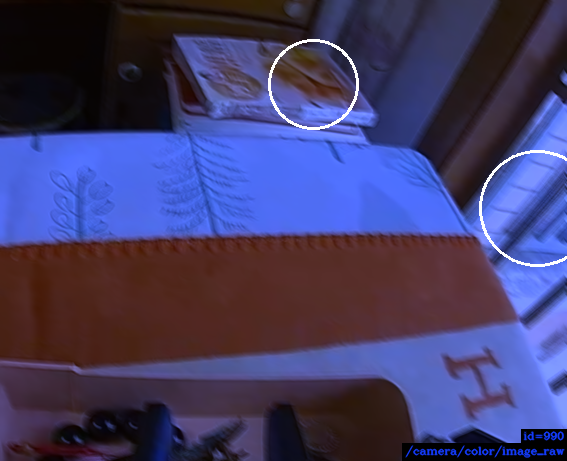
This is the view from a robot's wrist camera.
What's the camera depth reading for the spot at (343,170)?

37.7 cm.

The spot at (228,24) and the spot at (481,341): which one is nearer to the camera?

The spot at (481,341).

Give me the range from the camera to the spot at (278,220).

31.9 cm.

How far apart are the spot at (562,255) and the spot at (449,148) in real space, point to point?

96.4 cm.

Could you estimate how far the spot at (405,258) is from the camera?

33.2 cm.

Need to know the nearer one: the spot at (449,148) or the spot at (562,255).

The spot at (449,148).

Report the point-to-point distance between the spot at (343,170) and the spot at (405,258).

8.7 cm.

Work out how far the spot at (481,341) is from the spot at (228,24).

67.6 cm.

